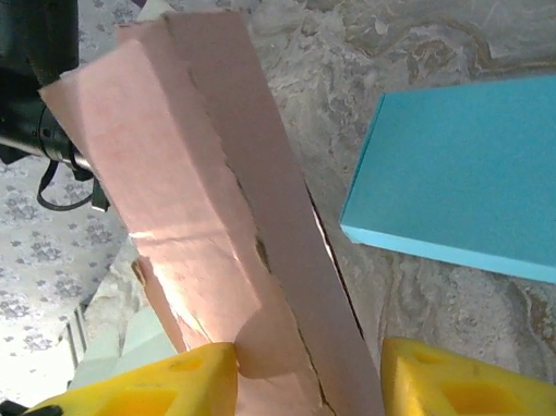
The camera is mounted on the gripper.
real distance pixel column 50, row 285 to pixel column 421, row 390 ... 83.8 cm
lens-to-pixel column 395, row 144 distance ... 35.3 cm
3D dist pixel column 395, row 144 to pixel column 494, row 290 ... 14.0 cm
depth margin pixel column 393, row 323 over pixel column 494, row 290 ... 4.8 cm
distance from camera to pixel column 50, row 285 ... 78.1 cm
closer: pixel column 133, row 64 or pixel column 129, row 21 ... Pixel column 133, row 64
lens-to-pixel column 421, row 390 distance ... 6.7 cm
